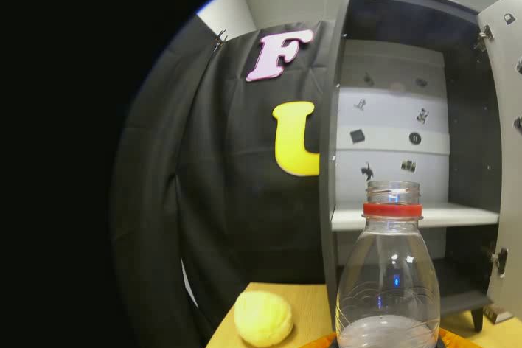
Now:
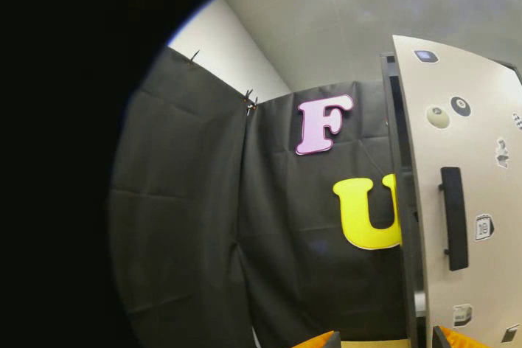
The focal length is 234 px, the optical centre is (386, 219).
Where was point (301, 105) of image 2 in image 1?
[263, 38]
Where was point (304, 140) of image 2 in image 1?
[257, 68]
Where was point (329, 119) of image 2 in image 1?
[286, 49]
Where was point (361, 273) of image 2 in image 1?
[288, 204]
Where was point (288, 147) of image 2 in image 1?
[240, 74]
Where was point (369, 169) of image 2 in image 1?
[313, 94]
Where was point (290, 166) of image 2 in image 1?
[237, 92]
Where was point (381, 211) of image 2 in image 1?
[314, 136]
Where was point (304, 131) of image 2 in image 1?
[259, 60]
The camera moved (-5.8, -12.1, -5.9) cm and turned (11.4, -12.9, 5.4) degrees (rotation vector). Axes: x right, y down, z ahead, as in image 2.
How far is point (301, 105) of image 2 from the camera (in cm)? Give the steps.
Match in image 1: (263, 38)
Lens distortion: too large to triangulate
Depth by eye ≈ 102.5 cm
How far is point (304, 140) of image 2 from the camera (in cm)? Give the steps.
Match in image 1: (257, 68)
Lens distortion: too large to triangulate
Depth by eye ≈ 100.1 cm
